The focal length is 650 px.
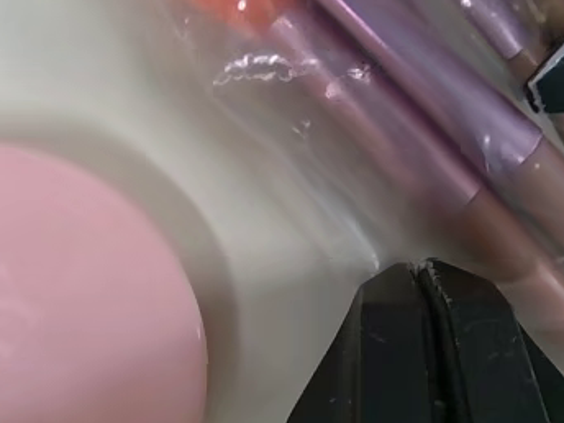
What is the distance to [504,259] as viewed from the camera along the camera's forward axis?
9.3cm

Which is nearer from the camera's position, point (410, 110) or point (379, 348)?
point (379, 348)

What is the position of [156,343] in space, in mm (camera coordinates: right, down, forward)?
(-15, 16, 82)

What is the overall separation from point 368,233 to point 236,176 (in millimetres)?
21

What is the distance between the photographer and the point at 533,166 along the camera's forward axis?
9.1 cm

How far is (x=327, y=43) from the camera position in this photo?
0.090 m

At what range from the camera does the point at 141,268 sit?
0.084m

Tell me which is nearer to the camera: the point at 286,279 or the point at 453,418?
the point at 453,418

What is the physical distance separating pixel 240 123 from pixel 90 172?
2.1 cm

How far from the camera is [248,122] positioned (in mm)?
94

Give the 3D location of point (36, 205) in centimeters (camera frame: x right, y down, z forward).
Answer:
(-3.0, -0.1, 8.3)

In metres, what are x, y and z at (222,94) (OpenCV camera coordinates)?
(-0.008, -0.017, 0.093)

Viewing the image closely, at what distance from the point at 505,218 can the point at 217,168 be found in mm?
42

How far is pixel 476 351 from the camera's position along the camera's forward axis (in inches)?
2.55

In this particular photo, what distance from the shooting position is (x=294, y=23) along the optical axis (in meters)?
0.089

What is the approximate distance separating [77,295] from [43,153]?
0.074ft

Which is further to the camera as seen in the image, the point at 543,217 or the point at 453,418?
the point at 543,217

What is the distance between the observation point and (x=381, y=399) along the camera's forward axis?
61mm

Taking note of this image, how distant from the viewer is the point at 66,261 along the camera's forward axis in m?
0.081
